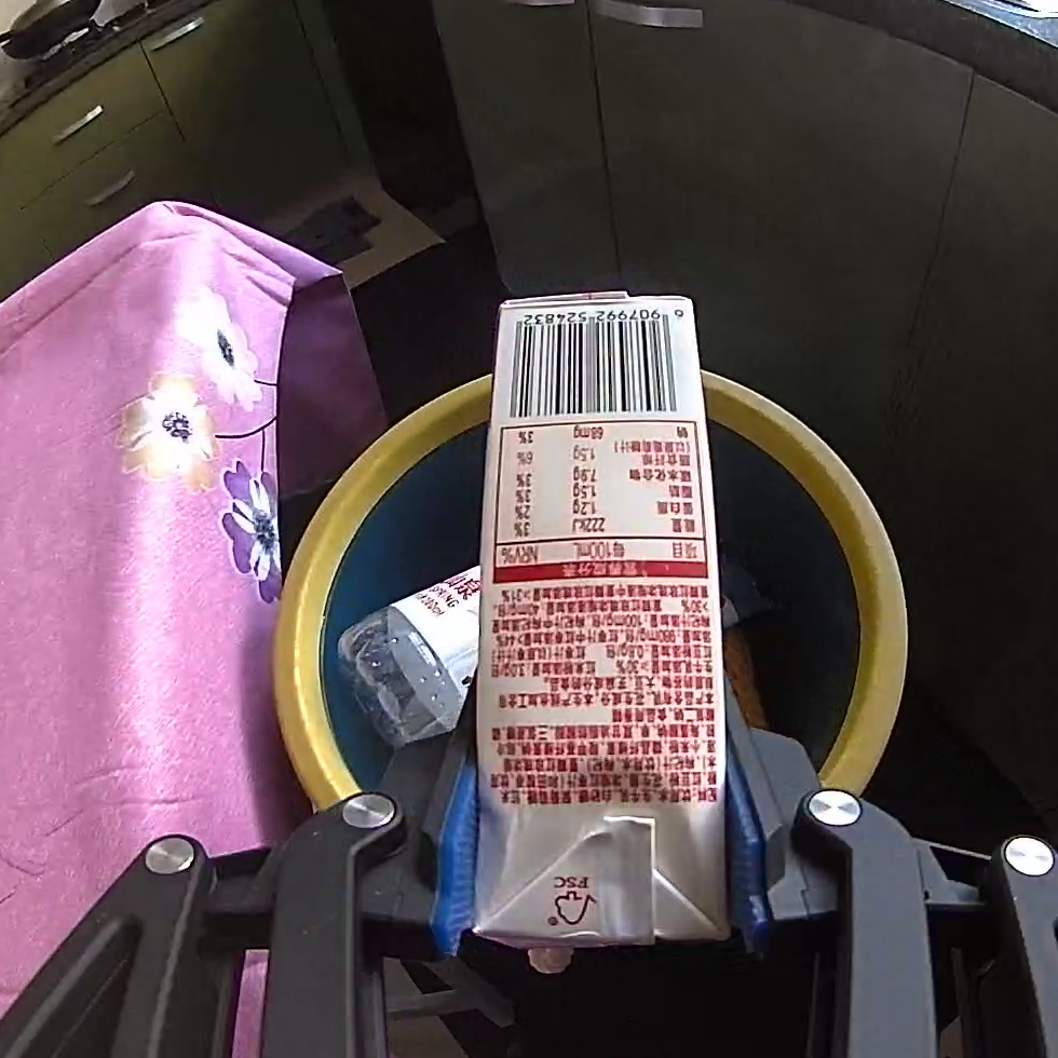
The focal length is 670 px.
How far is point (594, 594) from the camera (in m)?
0.100
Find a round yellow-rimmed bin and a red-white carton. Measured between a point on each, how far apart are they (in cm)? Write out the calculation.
Round yellow-rimmed bin: pixel (399, 521), depth: about 29.4 cm
Red-white carton: pixel (604, 707), depth: about 9.4 cm
Offset across the image: about 9.2 cm
Depth offset = 29.4 - 9.4 = 20.0 cm
Distance = sqrt(offset across the image^2 + depth offset^2) = sqrt(9.2^2 + 20.0^2) = 22.0 cm
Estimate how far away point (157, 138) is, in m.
1.228
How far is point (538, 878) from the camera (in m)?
0.086
